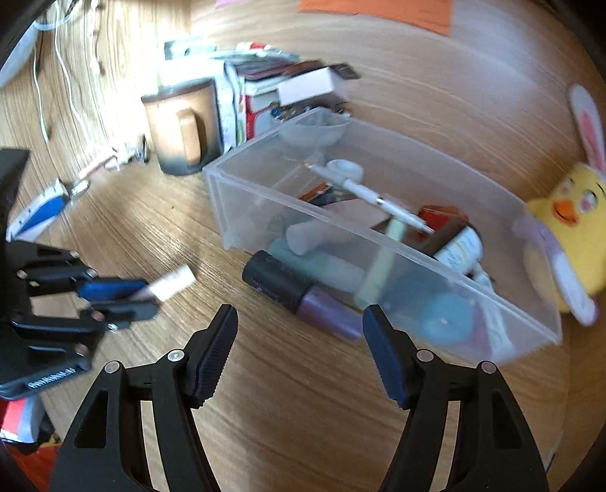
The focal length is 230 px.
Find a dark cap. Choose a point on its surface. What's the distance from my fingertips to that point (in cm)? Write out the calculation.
Where the fingertips would meet: pixel (301, 315), depth ≈ 12.9 cm
Dark cap: pixel (266, 274), depth ≈ 14.5 cm
Ahead = object depth - fingertip depth = 14.5 - 12.9 = 1.6 cm
Right of the fingertips ≈ -2.2 cm
Down from the fingertips ≈ -2.2 cm
Total distance = √(ahead² + right² + down²) = √(1.6² + (-2.2)² + (-2.2)²) = 3.5 cm
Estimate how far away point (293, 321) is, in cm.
15.3
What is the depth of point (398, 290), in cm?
12.1
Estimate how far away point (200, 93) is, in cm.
19.1
